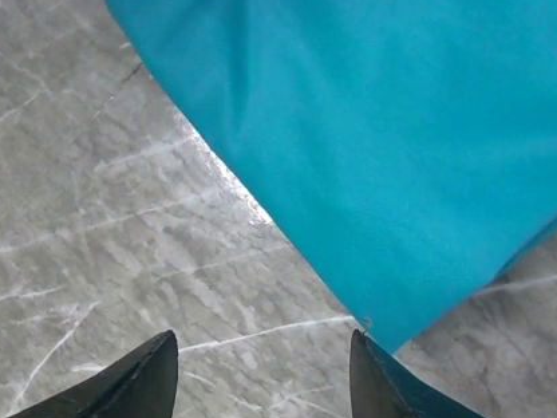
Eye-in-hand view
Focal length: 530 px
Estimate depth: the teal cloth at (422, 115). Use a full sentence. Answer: The teal cloth at (422, 115) is at a depth of 8.4 in.
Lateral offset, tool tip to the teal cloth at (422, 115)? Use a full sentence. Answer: Laterally, the teal cloth at (422, 115) lies away from the gripper tips by 2.4 in to the right.
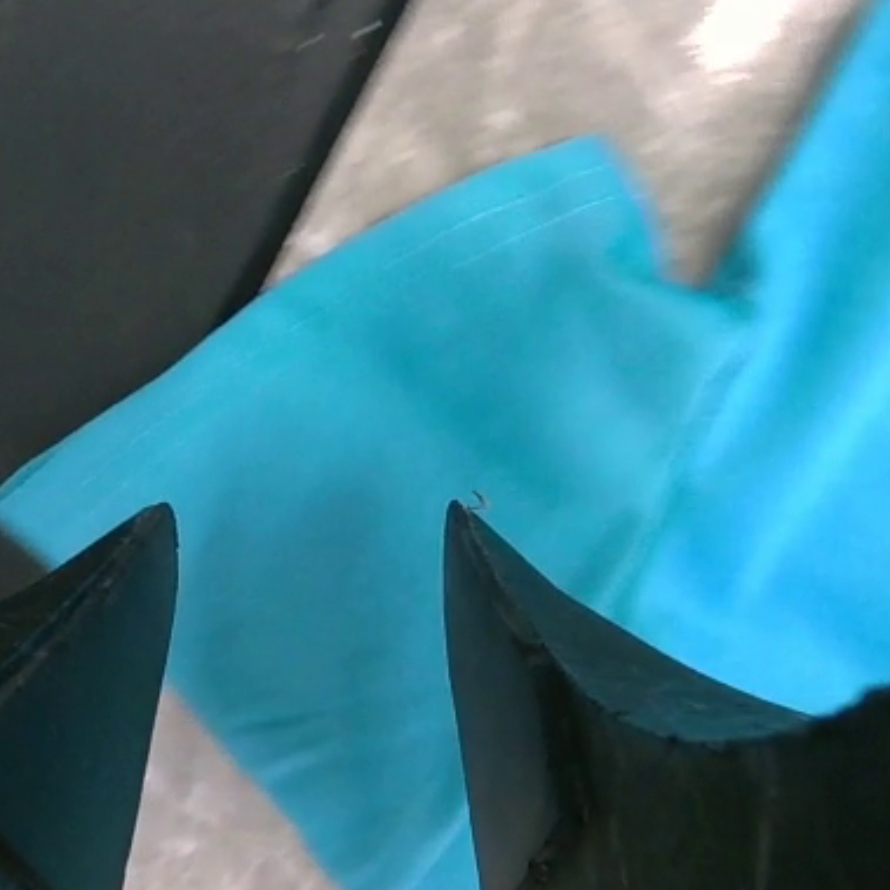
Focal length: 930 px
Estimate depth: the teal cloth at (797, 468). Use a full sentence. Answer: The teal cloth at (797, 468) is at a depth of 7.2 in.
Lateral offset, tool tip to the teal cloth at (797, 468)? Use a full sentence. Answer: Laterally, the teal cloth at (797, 468) lies away from the gripper tips by 3.8 in to the right.
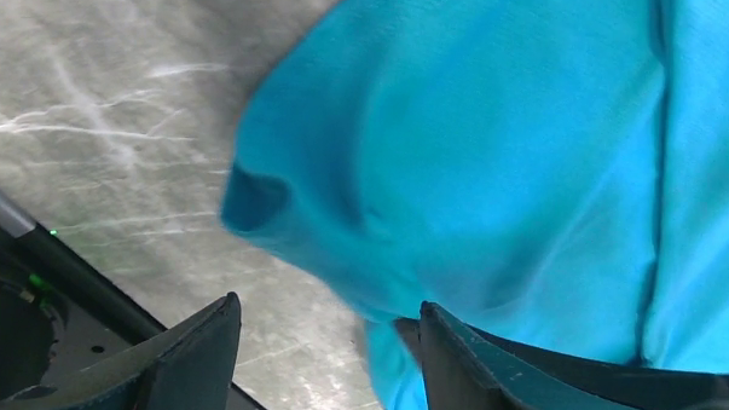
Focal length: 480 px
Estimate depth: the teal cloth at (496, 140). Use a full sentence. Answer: The teal cloth at (496, 140) is at a depth of 8.2 in.
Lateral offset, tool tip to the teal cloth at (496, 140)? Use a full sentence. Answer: Laterally, the teal cloth at (496, 140) lies away from the gripper tips by 2.8 in to the right.
